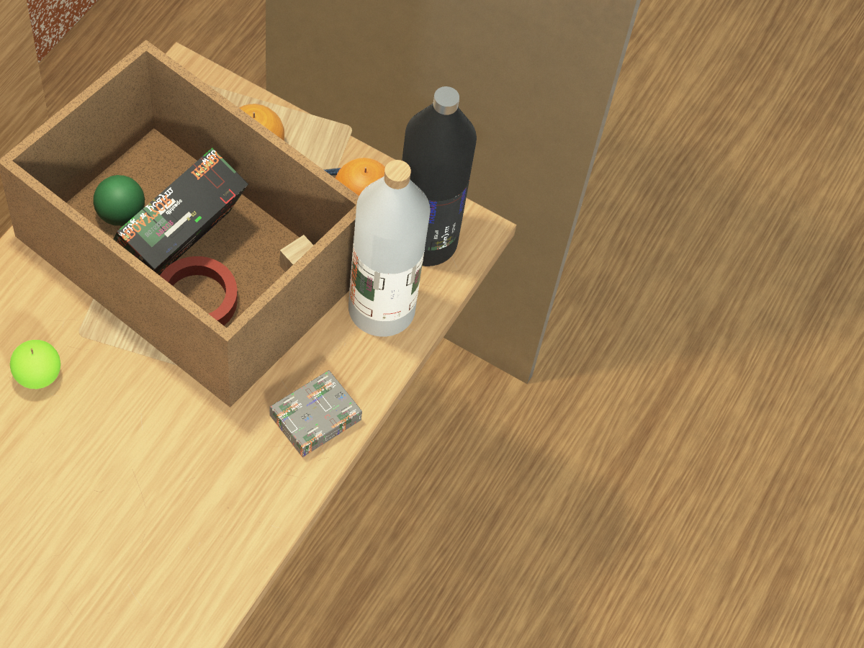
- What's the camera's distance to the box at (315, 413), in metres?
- roughly 2.09 m
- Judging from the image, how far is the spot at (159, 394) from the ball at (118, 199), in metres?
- roughly 0.26 m
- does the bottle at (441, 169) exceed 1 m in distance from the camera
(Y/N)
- Y
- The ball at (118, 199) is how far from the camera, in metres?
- roughly 2.17 m
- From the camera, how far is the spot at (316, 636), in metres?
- roughly 2.85 m
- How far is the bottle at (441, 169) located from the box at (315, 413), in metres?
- roughly 0.34 m
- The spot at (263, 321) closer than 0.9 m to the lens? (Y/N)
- N
